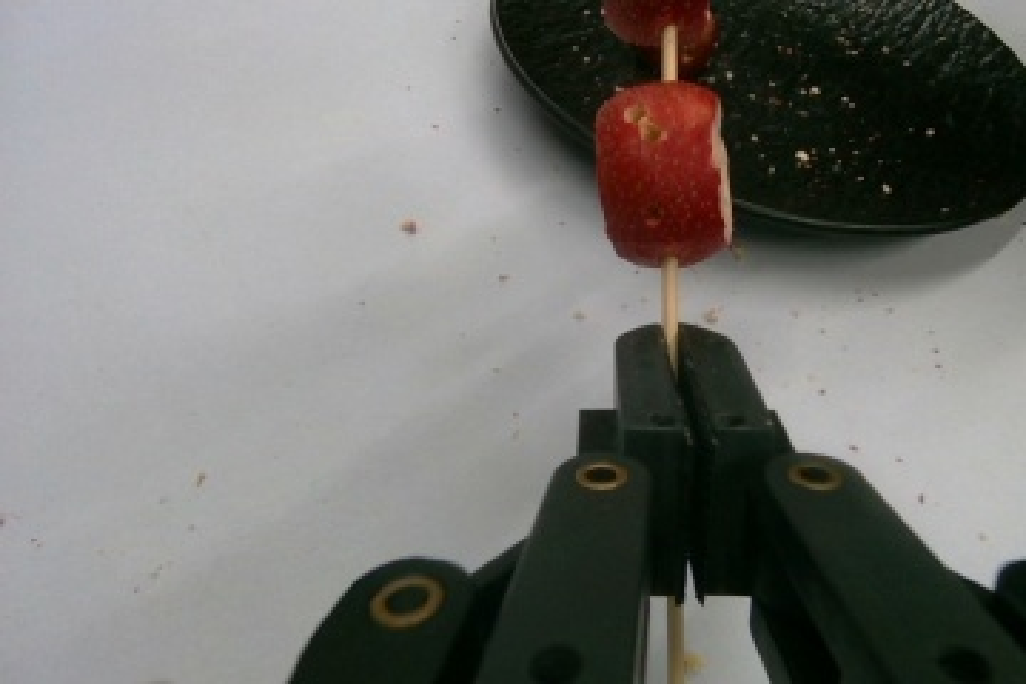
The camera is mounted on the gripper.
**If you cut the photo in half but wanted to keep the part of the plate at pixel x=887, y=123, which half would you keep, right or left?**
right

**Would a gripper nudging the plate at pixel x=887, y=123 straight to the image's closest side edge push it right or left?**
right

